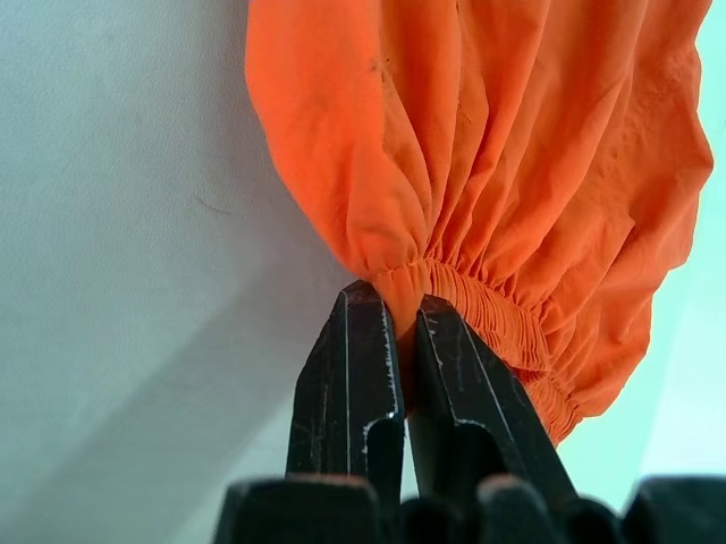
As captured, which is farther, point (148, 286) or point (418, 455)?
point (148, 286)

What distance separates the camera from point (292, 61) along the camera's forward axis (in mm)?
81

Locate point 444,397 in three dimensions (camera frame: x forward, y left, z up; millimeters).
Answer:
(64, -12, -18)

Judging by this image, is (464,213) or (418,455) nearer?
(418,455)

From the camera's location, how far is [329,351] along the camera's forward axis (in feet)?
0.229

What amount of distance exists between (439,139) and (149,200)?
0.221 feet

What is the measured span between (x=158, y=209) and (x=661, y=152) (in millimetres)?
172

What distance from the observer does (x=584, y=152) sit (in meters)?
0.132

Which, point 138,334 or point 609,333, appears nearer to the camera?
point 138,334

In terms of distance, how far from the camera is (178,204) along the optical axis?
0.108 meters

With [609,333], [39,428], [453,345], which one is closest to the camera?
[453,345]

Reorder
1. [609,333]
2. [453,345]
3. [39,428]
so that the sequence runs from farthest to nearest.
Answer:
[609,333] > [39,428] > [453,345]

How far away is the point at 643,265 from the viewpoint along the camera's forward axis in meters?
0.157

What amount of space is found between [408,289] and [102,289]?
0.071m

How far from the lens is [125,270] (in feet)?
0.342

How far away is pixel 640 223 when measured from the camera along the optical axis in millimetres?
160

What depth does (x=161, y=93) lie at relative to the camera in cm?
10.1

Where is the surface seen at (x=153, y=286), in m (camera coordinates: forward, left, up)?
(0.109, 0.050, -0.004)

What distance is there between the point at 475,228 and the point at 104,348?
9.4 cm

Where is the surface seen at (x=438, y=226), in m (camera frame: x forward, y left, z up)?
(0.103, -0.019, 0.010)

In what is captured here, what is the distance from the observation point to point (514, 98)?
110 millimetres

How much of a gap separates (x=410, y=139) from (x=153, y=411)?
0.306 ft

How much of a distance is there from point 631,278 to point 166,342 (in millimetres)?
151
